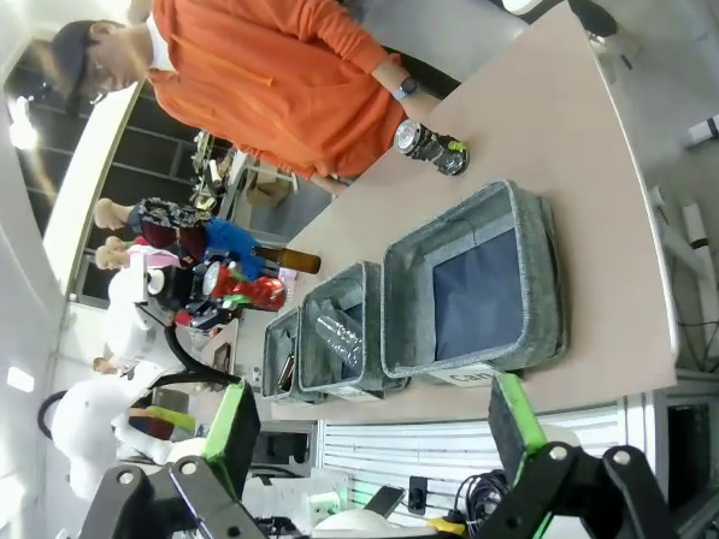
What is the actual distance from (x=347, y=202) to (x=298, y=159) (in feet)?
0.56

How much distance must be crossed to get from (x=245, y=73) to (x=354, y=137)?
0.29 m

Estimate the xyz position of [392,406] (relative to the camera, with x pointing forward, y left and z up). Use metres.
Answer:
(0.757, -0.058, -0.246)

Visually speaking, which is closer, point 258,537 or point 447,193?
point 258,537

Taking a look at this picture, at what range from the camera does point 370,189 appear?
3.348 ft

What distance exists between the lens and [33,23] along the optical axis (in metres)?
3.27

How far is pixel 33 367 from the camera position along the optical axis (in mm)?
3800

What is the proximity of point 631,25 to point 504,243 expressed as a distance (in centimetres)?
143.5

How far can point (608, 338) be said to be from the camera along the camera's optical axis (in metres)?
0.42

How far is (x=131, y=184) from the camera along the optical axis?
560.5 centimetres

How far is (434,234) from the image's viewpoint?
0.66 metres

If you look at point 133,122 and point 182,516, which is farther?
point 133,122

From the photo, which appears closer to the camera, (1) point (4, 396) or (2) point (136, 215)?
(2) point (136, 215)

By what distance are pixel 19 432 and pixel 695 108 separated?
17.974ft

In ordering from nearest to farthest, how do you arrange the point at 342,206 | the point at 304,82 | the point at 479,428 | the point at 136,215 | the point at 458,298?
the point at 458,298 → the point at 479,428 → the point at 304,82 → the point at 342,206 → the point at 136,215

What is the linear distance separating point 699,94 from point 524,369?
1.24 meters

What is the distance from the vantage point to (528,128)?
0.60 meters

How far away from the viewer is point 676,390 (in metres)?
0.52

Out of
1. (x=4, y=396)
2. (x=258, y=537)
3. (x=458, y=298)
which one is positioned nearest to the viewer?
(x=258, y=537)

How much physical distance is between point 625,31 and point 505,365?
159.6cm

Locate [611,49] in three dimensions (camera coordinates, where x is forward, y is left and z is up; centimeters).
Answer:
(136.8, -99.3, 87.3)

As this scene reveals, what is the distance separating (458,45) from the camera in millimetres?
2057

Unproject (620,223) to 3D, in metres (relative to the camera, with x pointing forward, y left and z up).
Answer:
(0.435, -0.298, 0.054)
